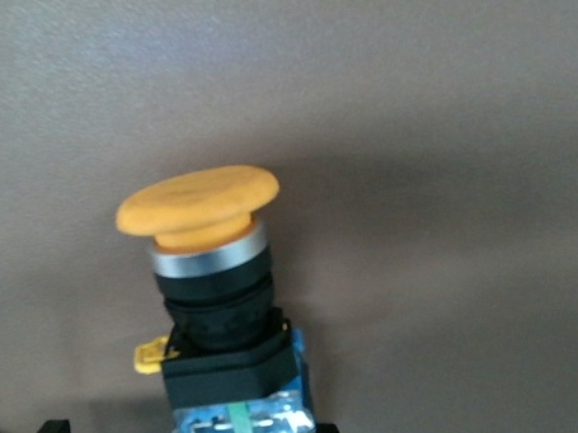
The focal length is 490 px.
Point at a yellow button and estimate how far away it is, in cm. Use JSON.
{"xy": [192, 211], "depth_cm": 10.4}
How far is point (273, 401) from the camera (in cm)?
12.3
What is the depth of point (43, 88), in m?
0.130
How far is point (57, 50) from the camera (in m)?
0.126
